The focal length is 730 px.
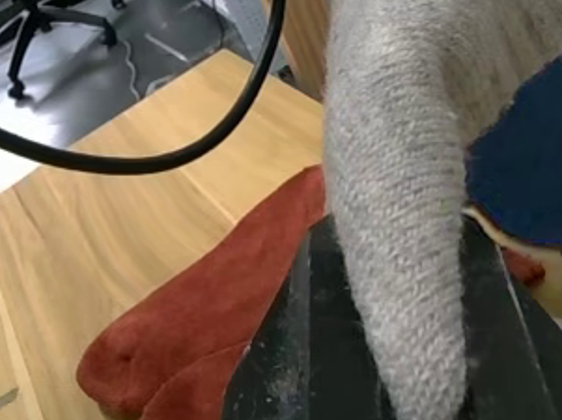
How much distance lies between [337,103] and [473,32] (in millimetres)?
17

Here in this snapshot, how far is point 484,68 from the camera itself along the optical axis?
0.080 meters

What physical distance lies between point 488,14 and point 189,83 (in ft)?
1.749

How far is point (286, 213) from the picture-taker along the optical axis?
41.2cm

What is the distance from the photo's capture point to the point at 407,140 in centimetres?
7.0

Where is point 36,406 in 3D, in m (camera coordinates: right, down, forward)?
(-0.122, 0.098, 0.383)

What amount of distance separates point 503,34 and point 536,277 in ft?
0.829

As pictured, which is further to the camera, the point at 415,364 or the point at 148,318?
the point at 148,318

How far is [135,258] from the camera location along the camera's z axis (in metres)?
0.438

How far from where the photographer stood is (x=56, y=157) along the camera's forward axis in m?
0.203

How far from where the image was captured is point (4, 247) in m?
0.506

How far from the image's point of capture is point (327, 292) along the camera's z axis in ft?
0.226

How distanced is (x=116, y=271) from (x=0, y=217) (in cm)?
15.1

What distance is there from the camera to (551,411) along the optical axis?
0.060m

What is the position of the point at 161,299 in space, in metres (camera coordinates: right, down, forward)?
(-0.062, 0.046, 0.391)

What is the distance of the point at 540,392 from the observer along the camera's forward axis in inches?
2.39

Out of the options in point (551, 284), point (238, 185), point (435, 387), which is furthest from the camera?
point (238, 185)

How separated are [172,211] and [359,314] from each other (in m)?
0.396

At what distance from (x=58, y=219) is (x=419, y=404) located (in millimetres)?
470

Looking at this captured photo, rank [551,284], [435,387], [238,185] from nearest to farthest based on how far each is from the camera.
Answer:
[435,387] → [551,284] → [238,185]

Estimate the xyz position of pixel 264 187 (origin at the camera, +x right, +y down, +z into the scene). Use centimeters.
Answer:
(-1.0, -1.4, 44.0)

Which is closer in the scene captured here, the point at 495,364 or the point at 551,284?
the point at 495,364
